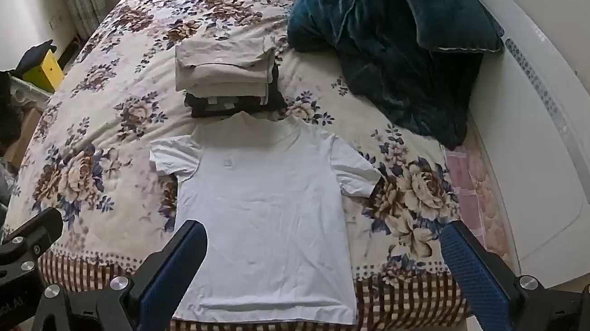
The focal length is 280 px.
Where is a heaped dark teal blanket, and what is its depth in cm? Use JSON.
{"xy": [408, 46], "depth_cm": 94.8}
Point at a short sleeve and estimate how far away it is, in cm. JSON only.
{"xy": [357, 177], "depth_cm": 81.5}
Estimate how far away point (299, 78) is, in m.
0.993
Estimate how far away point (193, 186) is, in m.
0.720
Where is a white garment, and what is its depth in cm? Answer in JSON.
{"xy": [264, 185], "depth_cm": 76.2}
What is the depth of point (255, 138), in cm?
83.2
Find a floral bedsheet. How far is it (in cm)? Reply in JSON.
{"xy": [85, 164], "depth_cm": 67.2}
